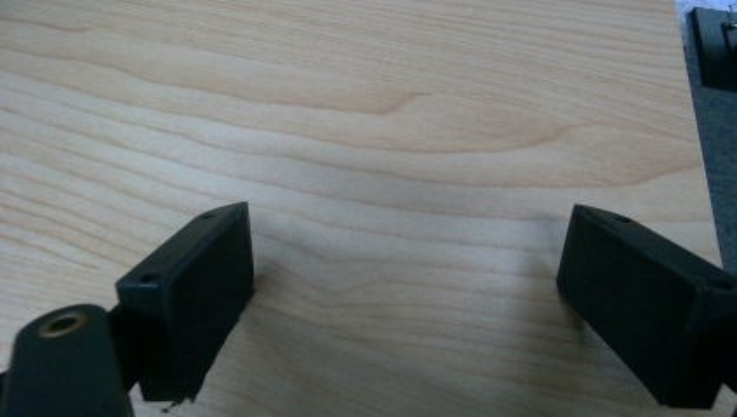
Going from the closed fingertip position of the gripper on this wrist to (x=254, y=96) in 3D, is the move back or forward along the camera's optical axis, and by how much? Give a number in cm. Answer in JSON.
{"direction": "forward", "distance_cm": 1.9}

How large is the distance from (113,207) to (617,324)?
0.132 metres

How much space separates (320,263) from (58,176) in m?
0.089

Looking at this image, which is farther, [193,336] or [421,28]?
[421,28]

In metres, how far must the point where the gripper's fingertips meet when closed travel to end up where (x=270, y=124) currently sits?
0.056

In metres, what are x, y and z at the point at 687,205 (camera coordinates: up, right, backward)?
(0.001, 0.094, -0.110)

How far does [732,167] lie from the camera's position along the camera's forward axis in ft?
2.727

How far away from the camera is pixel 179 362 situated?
0.061 m

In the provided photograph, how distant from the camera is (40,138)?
0.407 feet

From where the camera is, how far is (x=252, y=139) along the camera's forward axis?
0.123 meters

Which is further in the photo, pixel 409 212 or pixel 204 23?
pixel 204 23

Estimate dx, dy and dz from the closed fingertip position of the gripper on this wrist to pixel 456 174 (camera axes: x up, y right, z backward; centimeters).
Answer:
(1.7, 1.8, -0.4)

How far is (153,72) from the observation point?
138 mm

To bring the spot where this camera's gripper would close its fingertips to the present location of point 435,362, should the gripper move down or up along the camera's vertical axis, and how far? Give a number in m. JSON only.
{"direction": "down", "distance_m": 0.031}

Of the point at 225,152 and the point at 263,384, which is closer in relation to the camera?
the point at 263,384

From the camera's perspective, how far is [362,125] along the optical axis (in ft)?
0.411

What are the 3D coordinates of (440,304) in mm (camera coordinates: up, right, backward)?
(-25, 19, -98)

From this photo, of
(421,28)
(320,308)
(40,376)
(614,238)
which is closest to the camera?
(40,376)

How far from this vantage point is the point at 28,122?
0.127m

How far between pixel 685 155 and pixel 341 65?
118 millimetres

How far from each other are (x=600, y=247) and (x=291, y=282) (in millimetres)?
73

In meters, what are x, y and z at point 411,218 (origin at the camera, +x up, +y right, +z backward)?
(-0.003, 0.012, -0.110)

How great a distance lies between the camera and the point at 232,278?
0.078 metres

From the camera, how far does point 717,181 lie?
0.817 m

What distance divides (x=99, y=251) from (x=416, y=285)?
89 millimetres

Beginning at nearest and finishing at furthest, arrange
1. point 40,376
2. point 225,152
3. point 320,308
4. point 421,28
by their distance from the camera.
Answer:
1. point 40,376
2. point 320,308
3. point 225,152
4. point 421,28
